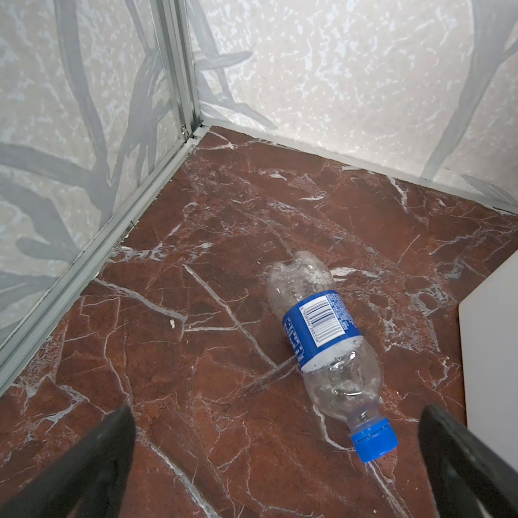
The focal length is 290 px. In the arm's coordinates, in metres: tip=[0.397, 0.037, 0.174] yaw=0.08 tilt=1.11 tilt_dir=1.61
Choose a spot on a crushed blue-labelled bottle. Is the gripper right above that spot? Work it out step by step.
Crushed blue-labelled bottle: pixel (335, 355)
Spot straight below the gripper: (257, 463)
Gap right in the image ≈ 0.054 m
Gap up in the image ≈ 0.061 m
Image right, in the arm's axes = (cos(yaw), sin(yaw)) = (cos(0.08), sin(0.08)) = (0.997, 0.080)
Image up, in the arm's axes = (-sin(yaw), cos(yaw)) = (-0.080, 0.997)
Move = gap right × image right + gap up × image up = 0.054 × (0.997, 0.080) + 0.061 × (-0.080, 0.997) = (0.049, 0.065) m
New position = tip + move = (0.397, 0.037) + (0.049, 0.065) = (0.446, 0.102) m
Distance to move = √(0.049² + 0.065²) = 0.081 m
Lined up (within 0.02 m)? 0.081 ≥ 0.02, so no
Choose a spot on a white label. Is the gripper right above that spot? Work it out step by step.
White label: pixel (323, 324)
Spot straight below the gripper: (257, 463)
Gap right in the image ≈ 0.048 m
Gap up in the image ≈ 0.082 m
Image right, in the arm's axes = (cos(yaw), sin(yaw)) = (cos(0.08), sin(0.08)) = (0.997, 0.080)
Image up, in the arm's axes = (-sin(yaw), cos(yaw)) = (-0.080, 0.997)
Move = gap right × image right + gap up × image up = 0.048 × (0.997, 0.080) + 0.082 × (-0.080, 0.997) = (0.041, 0.086) m
New position = tip + move = (0.397, 0.037) + (0.041, 0.086) = (0.438, 0.123) m
Distance to move = √(0.041² + 0.086²) = 0.095 m
Lined up (within 0.02 m)? 0.095 ≥ 0.02, so no
